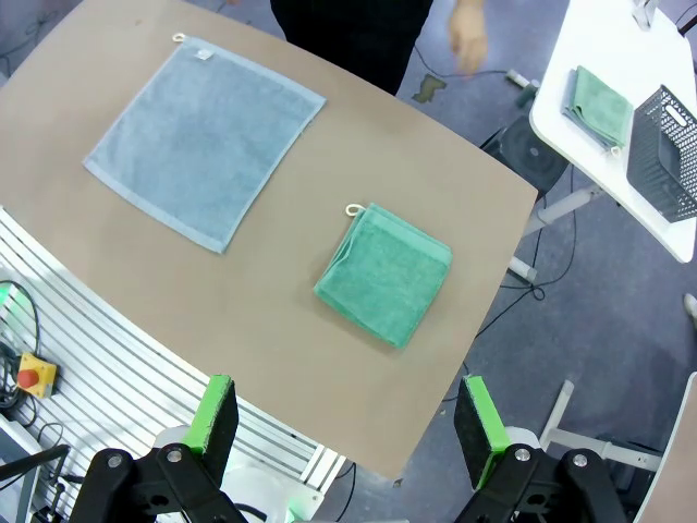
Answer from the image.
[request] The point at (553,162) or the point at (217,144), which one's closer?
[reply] Going with the point at (217,144).
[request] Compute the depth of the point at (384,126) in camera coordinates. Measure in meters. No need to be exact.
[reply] It's 0.69m away.
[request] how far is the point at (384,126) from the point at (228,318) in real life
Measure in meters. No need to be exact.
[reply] About 0.44m apart.
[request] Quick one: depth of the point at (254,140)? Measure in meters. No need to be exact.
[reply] Depth: 0.65m.
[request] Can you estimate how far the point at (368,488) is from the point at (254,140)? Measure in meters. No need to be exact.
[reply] Estimated: 1.38m.
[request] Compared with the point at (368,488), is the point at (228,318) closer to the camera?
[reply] yes
